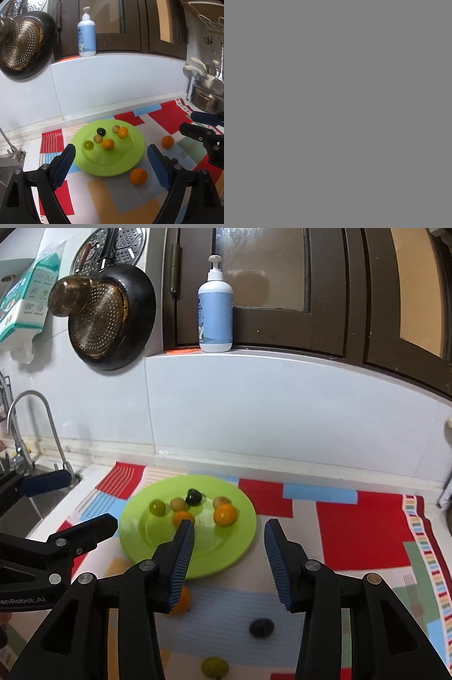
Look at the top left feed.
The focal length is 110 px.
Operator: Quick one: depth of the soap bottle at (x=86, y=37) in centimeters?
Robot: 26.4 cm.
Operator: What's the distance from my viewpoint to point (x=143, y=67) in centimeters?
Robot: 38.0 cm.
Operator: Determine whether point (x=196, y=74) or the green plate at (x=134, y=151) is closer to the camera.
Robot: The green plate at (x=134, y=151).
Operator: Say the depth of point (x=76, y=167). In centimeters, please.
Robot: 24.4 cm.
